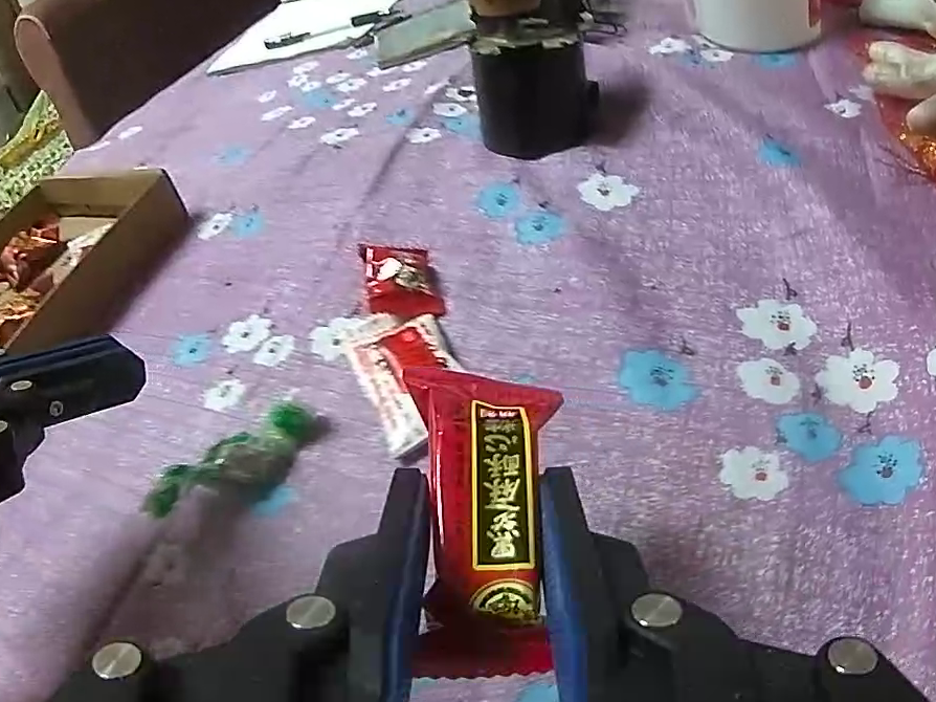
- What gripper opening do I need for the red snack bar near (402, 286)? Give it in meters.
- approx. 0.028 m
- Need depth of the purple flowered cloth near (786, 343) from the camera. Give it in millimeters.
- approx. 202 mm
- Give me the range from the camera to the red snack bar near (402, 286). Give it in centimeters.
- approx. 25.2 cm
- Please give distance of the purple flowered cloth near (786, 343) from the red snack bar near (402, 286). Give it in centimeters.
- approx. 14.6 cm
